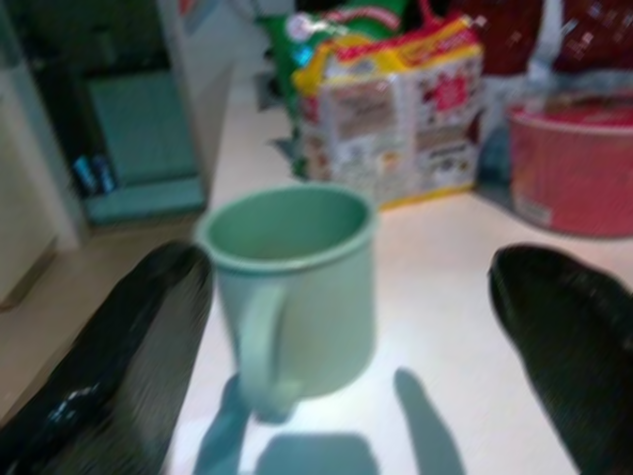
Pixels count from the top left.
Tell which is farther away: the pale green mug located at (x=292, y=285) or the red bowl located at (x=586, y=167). red bowl
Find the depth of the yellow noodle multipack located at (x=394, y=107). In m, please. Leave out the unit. 0.317
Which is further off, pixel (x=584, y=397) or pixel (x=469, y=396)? pixel (x=469, y=396)
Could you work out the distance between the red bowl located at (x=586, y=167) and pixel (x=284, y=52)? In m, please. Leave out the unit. 0.260
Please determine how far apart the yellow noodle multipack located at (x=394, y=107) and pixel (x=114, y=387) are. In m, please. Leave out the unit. 0.296
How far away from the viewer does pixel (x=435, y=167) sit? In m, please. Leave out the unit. 0.347
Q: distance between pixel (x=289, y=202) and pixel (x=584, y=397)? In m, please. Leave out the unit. 0.169
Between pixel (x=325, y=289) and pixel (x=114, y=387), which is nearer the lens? pixel (x=114, y=387)
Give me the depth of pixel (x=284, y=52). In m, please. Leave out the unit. 0.386
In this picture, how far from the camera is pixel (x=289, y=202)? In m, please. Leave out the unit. 0.223
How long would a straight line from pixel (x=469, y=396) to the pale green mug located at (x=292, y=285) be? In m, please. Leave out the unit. 0.093
